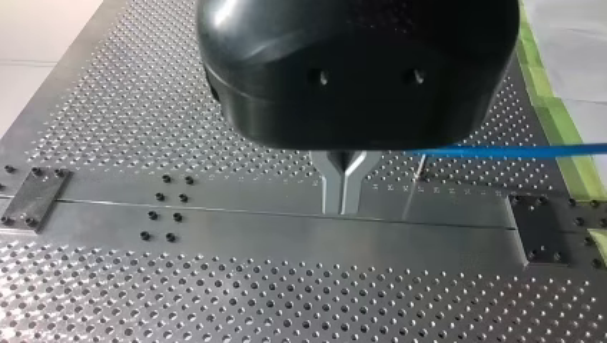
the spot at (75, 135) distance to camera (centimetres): 63
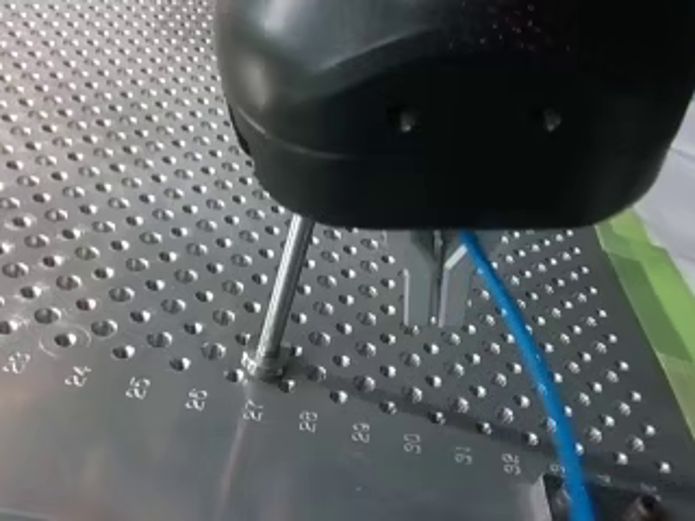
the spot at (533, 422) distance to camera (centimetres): 27
